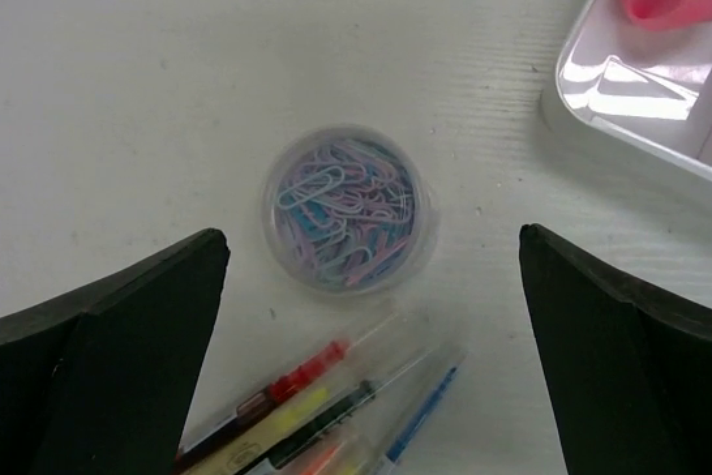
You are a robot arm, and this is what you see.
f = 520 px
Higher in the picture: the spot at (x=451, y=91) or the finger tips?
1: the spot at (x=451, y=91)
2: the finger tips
1
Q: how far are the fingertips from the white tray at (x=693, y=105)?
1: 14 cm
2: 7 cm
1
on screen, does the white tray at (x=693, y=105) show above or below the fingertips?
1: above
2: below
1
